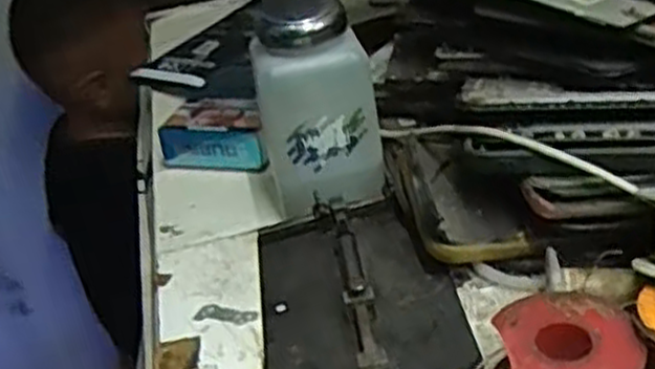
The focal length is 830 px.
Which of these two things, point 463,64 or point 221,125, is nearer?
point 463,64

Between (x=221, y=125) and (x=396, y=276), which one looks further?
(x=221, y=125)

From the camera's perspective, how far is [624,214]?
313 millimetres

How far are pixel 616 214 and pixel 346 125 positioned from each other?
0.426 ft

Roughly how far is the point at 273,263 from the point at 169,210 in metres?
0.086

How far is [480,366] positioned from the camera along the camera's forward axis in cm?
30.1

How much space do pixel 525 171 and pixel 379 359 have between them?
0.097m

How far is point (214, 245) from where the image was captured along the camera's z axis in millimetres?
405

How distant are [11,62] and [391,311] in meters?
1.126

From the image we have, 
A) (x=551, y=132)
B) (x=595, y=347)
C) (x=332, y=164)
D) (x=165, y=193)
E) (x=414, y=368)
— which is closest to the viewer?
(x=595, y=347)

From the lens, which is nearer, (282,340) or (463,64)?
(282,340)

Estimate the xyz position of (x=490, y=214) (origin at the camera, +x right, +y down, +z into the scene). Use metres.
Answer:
(0.070, 0.013, 0.355)

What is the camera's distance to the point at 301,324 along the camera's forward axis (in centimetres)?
34.2

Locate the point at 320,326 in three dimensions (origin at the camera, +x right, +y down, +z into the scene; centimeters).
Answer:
(-0.3, 5.7, 33.7)

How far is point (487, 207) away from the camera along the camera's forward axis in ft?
1.163

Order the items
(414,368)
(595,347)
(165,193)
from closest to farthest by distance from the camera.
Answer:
(595,347)
(414,368)
(165,193)

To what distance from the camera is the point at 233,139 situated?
45.6 centimetres

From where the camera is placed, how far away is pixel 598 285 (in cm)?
30.5

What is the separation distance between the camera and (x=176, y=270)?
15.48 inches

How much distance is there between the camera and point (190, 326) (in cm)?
35.4

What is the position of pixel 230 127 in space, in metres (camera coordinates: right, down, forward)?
(-0.053, -0.031, 0.462)

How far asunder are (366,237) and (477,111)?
0.084 metres

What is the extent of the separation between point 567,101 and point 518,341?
106 mm
